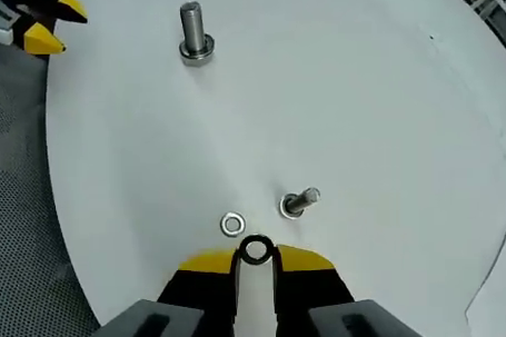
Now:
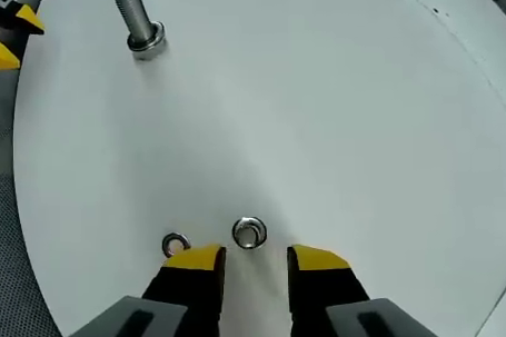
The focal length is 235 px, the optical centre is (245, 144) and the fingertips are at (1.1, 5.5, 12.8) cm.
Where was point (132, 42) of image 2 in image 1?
[185, 50]
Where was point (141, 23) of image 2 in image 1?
[197, 35]
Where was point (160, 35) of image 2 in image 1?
[211, 47]
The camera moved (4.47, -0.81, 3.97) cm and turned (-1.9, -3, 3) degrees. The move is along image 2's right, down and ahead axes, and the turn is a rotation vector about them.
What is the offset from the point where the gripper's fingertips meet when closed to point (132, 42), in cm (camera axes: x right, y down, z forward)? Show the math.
Match in image 1: (185, 50)
Lens distortion: too large to triangulate
Estimated depth ~ 17.9 cm
Right of the camera ~ -10.1 cm
Down from the camera ~ -9.1 cm
From the fingertips = (right, down, depth) - fingertips = (-10.1, -9.1, 17.9) - (1.1, 5.5, 12.8) = (-11.2, -14.6, 5.1) cm
Between the fingers? no
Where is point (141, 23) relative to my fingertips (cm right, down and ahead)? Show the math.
Match in image 1: (197, 35)
Lens distortion: too large to triangulate
Estimated depth ~ 16.1 cm
Right of the camera ~ -8.5 cm
Down from the camera ~ -9.9 cm
From the fingertips = (right, down, depth) - fingertips = (-8.5, -9.9, 16.1) - (1.1, 5.5, 12.8) = (-9.6, -15.4, 3.3) cm
Between the fingers? no
